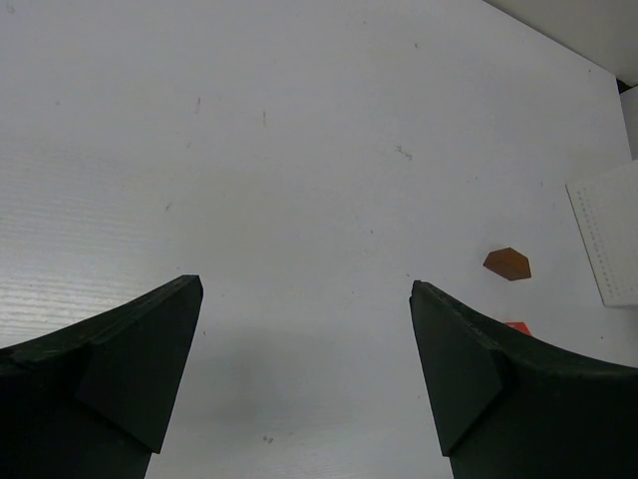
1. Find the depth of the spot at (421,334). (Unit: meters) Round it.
approximately 0.13 meters
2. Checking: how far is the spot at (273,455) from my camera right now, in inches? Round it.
approximately 13 inches
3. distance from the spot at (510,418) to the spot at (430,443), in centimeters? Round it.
approximately 38 centimeters
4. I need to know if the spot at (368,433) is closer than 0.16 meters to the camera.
no
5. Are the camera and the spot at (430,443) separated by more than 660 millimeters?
no
